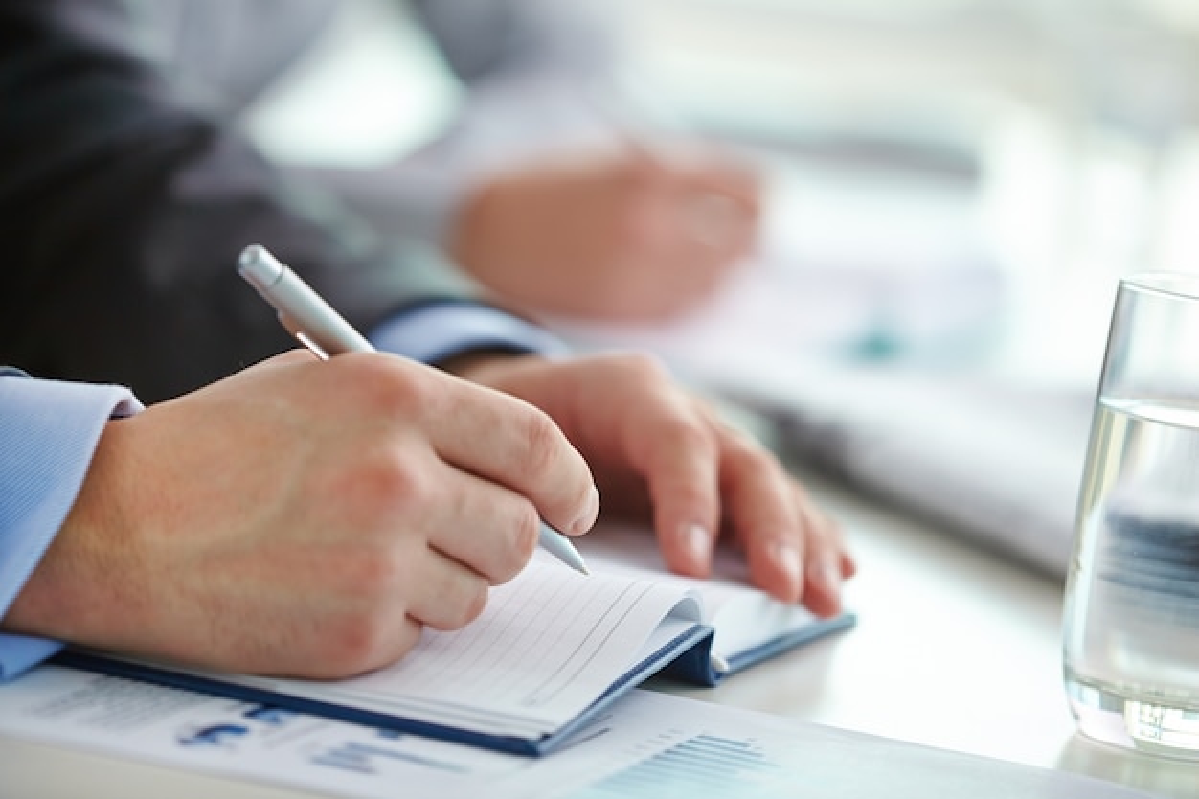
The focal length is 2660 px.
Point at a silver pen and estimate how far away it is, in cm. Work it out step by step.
Position in the image: (341, 340)
Edge pixels: (242, 251), (587, 573)
Size in the image = sqrt((587 - 242)**2 + (573 - 251)**2) = 472 px
Physical size ~ 13.0 cm
Depth = focal length * physical size / size in the image = 2660 * 13.0 / 472 = 73.3 cm
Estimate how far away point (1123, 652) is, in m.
0.767
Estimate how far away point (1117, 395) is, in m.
0.770
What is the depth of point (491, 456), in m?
0.723
